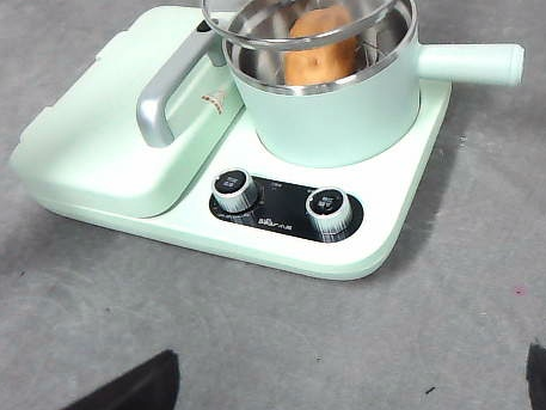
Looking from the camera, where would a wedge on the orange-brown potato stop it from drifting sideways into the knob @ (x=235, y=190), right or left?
left

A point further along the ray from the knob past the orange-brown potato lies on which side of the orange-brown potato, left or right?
right

